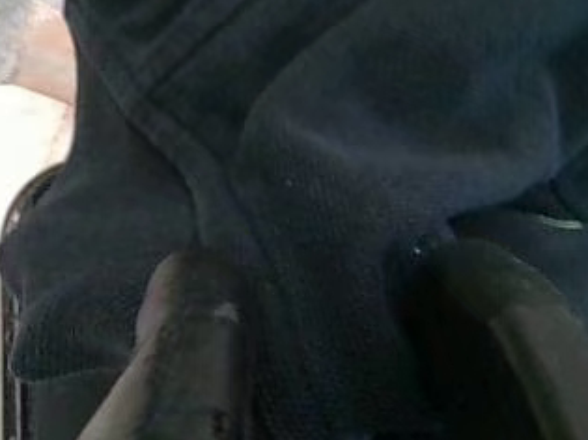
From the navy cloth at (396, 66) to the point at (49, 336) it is seven centimetres.
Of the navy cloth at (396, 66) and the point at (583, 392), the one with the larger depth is the navy cloth at (396, 66).
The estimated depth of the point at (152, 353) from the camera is seven centimetres.
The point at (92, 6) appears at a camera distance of fifteen centimetres.
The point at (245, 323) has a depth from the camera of eight centimetres.
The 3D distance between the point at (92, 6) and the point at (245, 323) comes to nine centimetres.
